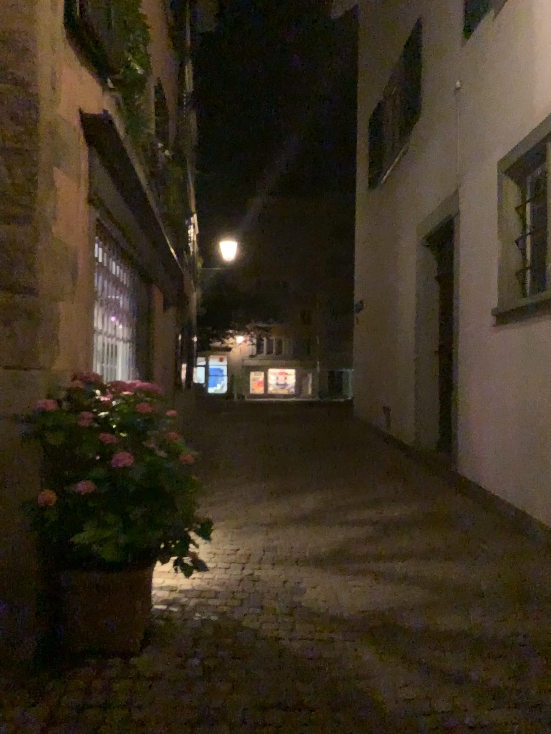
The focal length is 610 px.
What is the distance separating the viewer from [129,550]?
2799 mm

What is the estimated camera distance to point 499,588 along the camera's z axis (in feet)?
12.4

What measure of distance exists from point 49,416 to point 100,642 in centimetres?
112

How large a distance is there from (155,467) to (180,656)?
89cm

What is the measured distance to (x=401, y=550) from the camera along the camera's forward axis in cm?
449

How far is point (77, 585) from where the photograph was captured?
2854 mm

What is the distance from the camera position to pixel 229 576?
3.95 m

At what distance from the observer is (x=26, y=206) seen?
112 inches

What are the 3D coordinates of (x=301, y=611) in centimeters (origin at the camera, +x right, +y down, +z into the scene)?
(15, 142, 347)

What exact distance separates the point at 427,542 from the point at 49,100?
3870mm

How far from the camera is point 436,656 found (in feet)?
9.75

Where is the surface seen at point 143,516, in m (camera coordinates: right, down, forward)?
(-0.63, 0.75, 2.94)

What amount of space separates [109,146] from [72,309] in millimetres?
1108

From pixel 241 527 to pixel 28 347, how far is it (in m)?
2.70

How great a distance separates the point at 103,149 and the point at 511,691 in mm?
3554

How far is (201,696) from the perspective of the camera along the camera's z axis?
8.46ft

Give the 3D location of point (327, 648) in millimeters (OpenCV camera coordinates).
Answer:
(262, 1435, 3049)

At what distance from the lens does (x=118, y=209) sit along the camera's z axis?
4.09 metres
